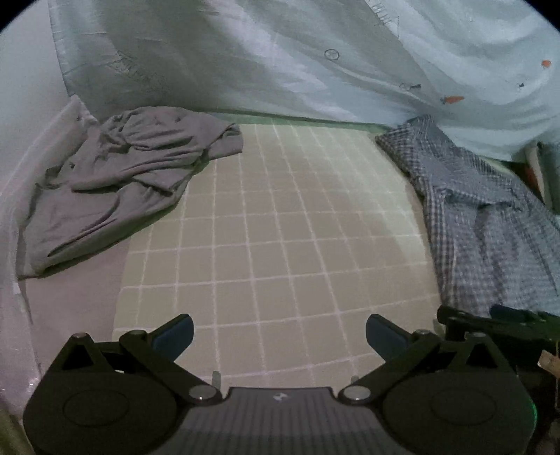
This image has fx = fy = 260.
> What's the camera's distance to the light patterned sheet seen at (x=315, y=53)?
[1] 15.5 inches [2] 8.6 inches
[1]
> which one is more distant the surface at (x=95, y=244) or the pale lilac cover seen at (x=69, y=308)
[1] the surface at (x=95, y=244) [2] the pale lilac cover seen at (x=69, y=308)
[1]
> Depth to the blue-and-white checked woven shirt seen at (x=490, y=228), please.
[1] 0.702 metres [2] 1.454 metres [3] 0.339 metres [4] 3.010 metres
[3]
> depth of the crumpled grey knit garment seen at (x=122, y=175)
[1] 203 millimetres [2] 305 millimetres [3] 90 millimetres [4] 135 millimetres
[2]
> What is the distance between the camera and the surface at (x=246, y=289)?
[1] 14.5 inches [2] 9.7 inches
[2]
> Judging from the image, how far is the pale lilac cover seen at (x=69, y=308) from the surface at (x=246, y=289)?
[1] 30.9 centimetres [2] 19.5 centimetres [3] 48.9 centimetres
[2]
